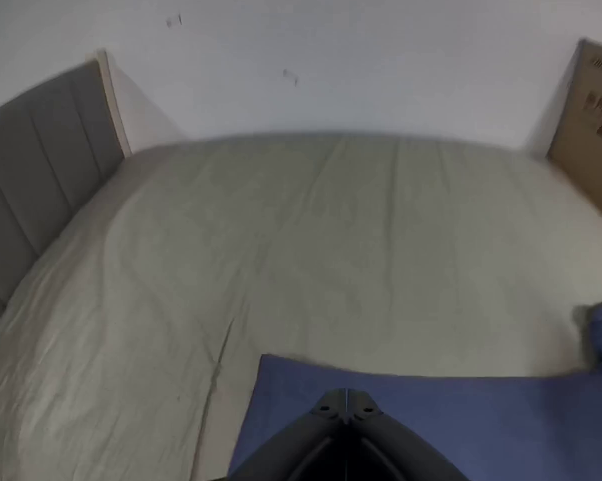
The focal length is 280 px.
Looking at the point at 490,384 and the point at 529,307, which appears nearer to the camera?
the point at 490,384

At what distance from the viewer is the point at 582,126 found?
55.1 cm

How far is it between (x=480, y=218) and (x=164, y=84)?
3.053 ft

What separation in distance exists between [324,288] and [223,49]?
2.430ft

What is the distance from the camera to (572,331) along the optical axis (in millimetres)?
255

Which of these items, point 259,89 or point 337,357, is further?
point 259,89

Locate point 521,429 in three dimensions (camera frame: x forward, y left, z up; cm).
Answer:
(18.3, -22.0, -19.3)

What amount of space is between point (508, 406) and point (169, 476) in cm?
35.6

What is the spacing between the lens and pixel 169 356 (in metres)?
0.296

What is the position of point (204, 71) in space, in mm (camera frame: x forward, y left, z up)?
(728, 298, 500)

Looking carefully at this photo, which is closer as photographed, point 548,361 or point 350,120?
point 548,361

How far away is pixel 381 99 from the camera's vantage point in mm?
752

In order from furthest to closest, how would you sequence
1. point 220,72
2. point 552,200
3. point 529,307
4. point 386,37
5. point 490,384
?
1. point 220,72
2. point 386,37
3. point 552,200
4. point 529,307
5. point 490,384

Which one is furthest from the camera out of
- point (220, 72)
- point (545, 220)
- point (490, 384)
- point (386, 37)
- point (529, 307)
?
point (220, 72)

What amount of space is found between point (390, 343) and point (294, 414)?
0.131 metres

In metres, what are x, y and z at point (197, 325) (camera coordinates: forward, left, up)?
(0.327, 0.129, -0.101)

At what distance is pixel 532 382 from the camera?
219 mm

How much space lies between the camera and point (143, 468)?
197 mm

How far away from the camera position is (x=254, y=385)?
265 millimetres

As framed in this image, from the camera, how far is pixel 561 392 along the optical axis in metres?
0.198

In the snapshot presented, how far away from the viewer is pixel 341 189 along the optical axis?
541mm

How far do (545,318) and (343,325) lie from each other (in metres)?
0.289

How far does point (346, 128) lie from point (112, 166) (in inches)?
29.38
